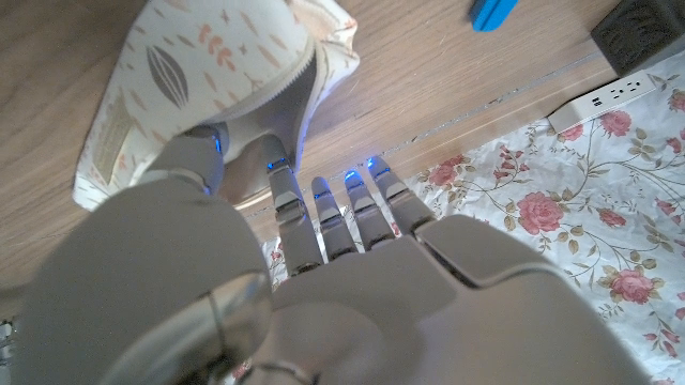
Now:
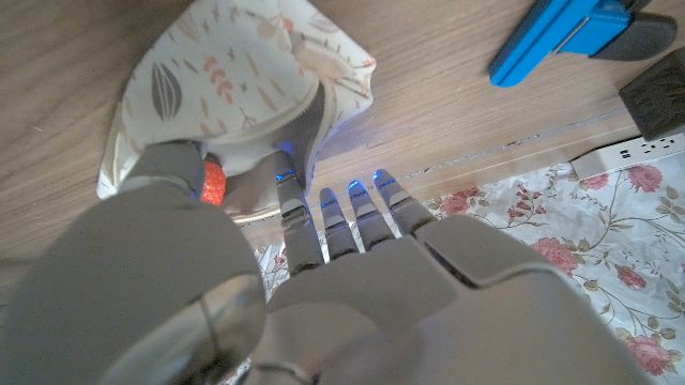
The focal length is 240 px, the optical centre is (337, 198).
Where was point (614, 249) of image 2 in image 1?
[595, 194]
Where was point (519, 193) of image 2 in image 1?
[502, 154]
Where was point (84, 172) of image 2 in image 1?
[56, 176]
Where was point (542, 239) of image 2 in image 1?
[528, 194]
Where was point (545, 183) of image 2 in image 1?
[525, 141]
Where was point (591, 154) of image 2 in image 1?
[565, 107]
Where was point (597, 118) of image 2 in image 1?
[570, 65]
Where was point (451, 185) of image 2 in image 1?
[436, 155]
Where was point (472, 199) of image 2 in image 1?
[459, 166]
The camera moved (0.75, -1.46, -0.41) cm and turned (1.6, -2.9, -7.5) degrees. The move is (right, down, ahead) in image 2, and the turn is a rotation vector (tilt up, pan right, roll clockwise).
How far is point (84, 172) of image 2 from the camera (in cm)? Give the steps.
Match in image 1: (56, 176)
Lens distortion: small
Corrected for the turn = (56, 176) rotated by (-1.6, 2.9, 7.5) degrees = (89, 150)
Shift in y = 150 − 172 = -22 px
Pixels from centre = 150 − 198 = -48 px
Depth = (focal length × move down − pixels from centre × move ahead) ÷ shift = (240 × (-1.46) − (-48) × (-0.41)) ÷ (-22) = (-350.4 − 19.68) ÷ (-22) = -370.08 ÷ (-22) = 16.8 cm
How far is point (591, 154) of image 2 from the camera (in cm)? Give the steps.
Match in image 1: (565, 107)
Lens distortion: small, but non-square pixels can throw off triangulation
Depth ≈ 48.2 cm
